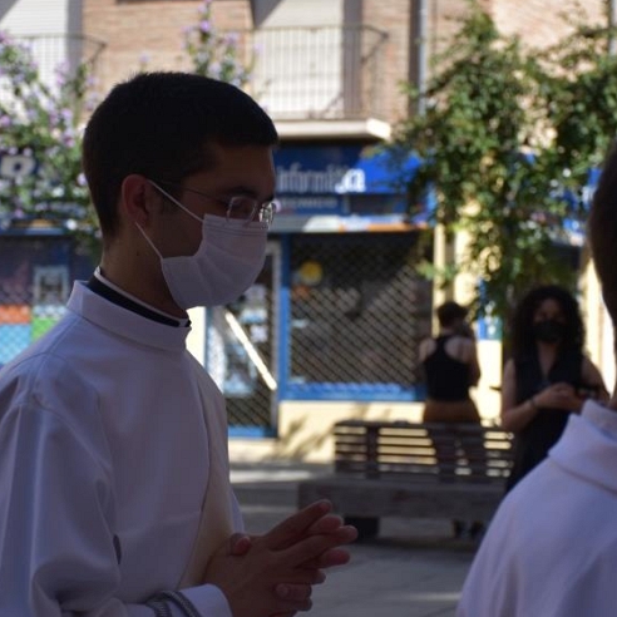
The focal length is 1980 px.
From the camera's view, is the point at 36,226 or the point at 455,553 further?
the point at 36,226

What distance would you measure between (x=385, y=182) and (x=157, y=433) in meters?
20.7

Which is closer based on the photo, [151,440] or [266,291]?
[151,440]

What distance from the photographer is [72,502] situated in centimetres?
264

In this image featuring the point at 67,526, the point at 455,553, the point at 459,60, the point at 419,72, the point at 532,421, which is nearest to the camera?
the point at 67,526

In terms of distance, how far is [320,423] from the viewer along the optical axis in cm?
2431

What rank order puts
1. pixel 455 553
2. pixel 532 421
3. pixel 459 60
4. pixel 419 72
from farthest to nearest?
pixel 419 72 > pixel 459 60 > pixel 455 553 > pixel 532 421

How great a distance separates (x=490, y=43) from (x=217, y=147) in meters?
16.5

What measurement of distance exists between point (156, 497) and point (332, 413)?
70.6 feet

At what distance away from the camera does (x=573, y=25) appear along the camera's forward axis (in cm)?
2015

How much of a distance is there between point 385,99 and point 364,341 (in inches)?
121

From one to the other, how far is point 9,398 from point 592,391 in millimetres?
7195

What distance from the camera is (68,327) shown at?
115 inches

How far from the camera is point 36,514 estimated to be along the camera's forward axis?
2605mm

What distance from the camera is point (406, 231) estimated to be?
2425cm

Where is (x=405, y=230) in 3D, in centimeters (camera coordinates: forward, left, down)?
(2417, -118, -95)

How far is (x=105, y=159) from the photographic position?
3.03m

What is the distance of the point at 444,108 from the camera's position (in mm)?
19794

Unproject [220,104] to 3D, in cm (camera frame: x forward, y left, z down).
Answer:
(303, 13, -31)

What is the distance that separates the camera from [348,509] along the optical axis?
13751mm

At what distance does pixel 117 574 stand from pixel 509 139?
17113 mm

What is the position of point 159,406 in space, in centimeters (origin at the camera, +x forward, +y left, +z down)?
(288, 22, 14)

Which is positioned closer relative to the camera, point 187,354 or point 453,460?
point 187,354
